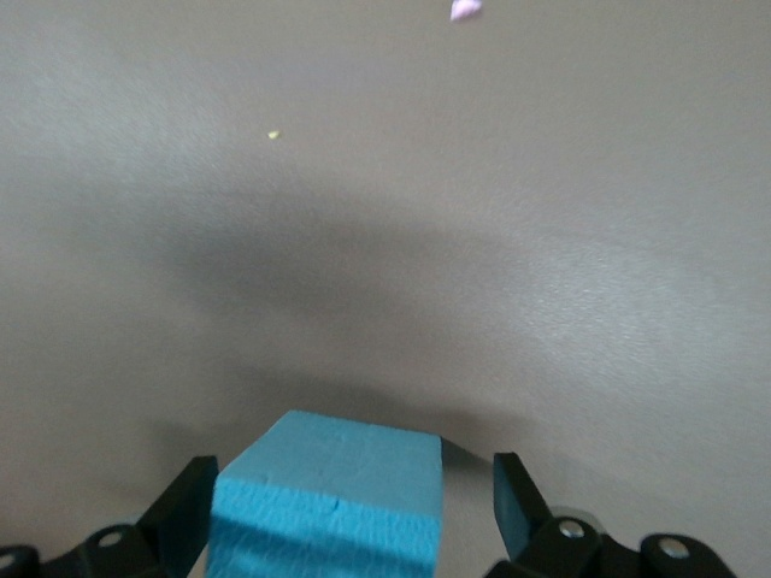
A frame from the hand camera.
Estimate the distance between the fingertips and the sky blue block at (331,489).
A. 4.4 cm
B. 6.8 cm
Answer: A
